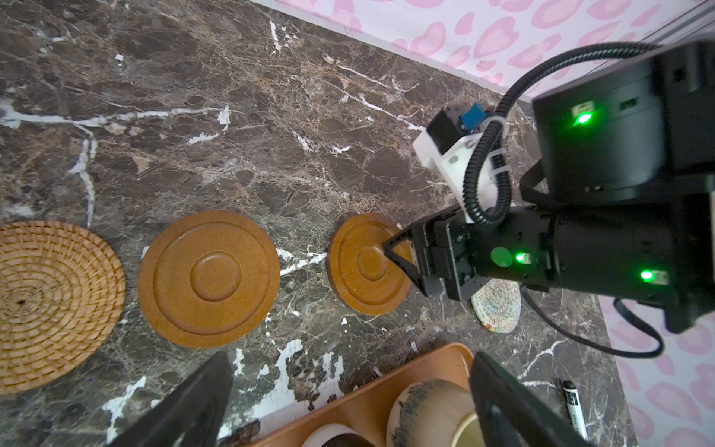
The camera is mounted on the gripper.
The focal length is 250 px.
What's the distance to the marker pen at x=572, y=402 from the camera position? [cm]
~38.1 cm
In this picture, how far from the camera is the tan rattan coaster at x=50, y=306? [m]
~0.175 m
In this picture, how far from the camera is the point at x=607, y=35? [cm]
~46.0 cm
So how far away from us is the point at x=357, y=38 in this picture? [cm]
~37.2 cm
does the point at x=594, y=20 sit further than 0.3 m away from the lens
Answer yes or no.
yes
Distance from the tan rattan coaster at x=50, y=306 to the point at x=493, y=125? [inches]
~12.6 in
